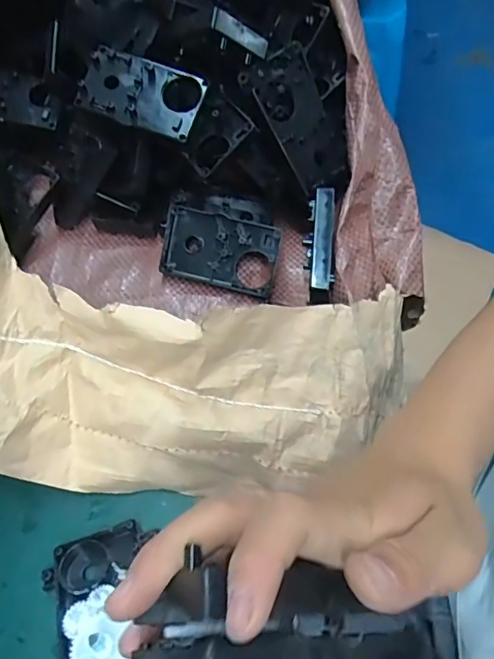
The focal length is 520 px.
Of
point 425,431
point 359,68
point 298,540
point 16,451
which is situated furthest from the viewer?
point 359,68

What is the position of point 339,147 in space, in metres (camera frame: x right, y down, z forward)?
(0.082, -0.162, 0.459)

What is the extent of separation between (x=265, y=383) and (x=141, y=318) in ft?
0.325

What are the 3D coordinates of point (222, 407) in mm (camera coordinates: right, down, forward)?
(-18, 56, 371)

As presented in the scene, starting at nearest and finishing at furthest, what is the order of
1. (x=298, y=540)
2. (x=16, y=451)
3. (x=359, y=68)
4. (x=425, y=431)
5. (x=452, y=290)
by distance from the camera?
(x=298, y=540), (x=425, y=431), (x=16, y=451), (x=359, y=68), (x=452, y=290)

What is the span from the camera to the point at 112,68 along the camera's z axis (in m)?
0.435

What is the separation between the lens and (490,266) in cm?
98.9

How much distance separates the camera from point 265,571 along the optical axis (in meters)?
0.161

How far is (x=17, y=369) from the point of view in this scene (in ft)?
1.259

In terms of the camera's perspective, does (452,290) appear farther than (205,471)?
Yes

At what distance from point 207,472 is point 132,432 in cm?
6.1

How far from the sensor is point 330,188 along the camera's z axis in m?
0.444

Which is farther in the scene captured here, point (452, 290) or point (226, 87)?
point (452, 290)

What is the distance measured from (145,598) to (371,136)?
37.9cm

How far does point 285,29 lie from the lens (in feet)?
1.637

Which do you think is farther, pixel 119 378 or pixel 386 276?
pixel 386 276

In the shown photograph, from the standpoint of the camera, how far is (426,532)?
0.200 meters

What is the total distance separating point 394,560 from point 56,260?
412 millimetres

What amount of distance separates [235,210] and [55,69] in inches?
8.19

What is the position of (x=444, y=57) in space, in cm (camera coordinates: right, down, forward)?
(67.3, -92.6, 175.9)

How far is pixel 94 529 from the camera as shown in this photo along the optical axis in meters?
0.382

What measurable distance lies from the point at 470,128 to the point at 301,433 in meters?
2.032

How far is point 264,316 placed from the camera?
1.208 feet
